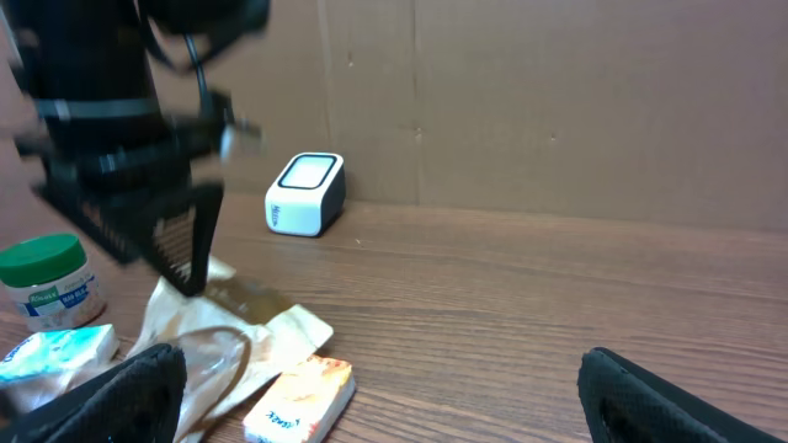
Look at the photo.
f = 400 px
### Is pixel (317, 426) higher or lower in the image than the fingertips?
lower

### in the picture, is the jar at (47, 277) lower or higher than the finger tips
higher

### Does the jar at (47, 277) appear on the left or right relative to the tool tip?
left

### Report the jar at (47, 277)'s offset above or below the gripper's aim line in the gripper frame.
0.132 m down

